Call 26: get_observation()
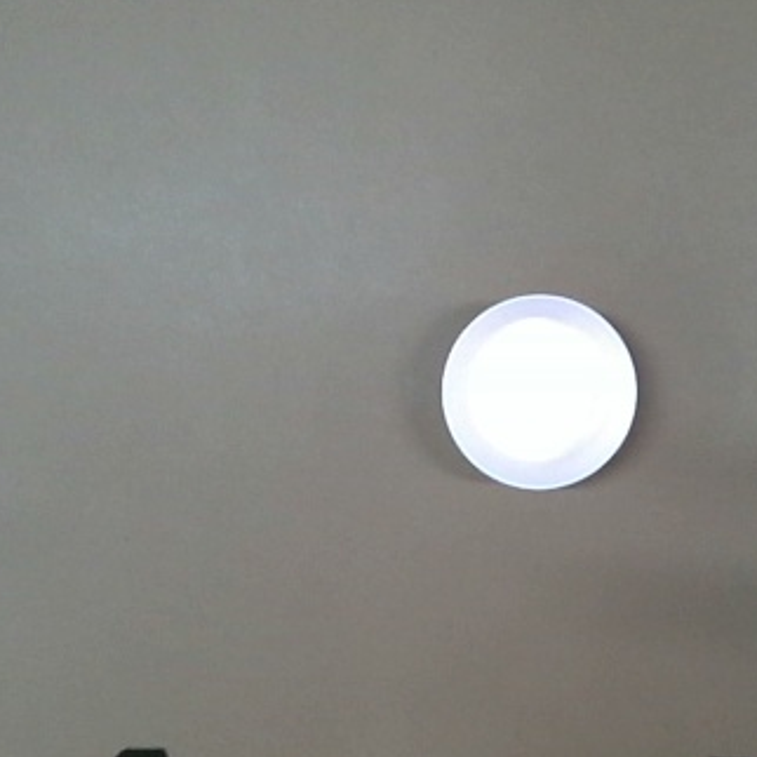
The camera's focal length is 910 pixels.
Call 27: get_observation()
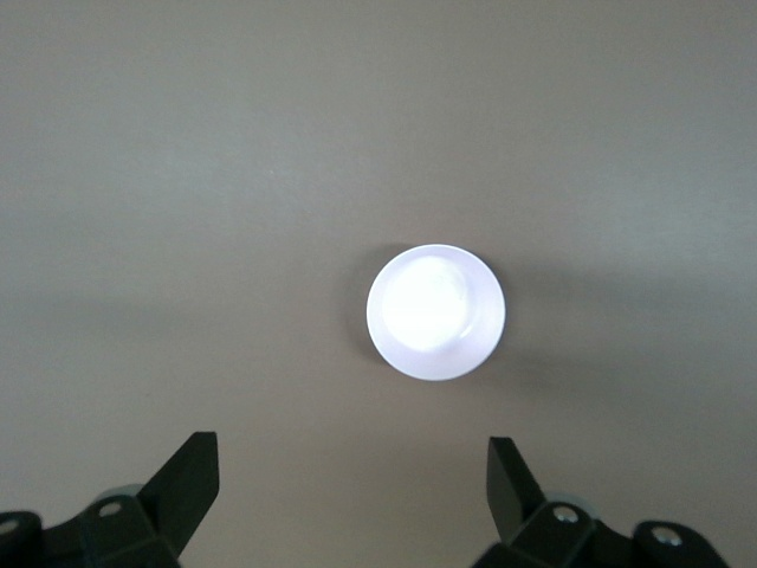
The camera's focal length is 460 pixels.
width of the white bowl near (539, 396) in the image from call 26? 12.6 centimeters
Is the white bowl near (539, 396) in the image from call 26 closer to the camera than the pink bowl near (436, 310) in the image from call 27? no
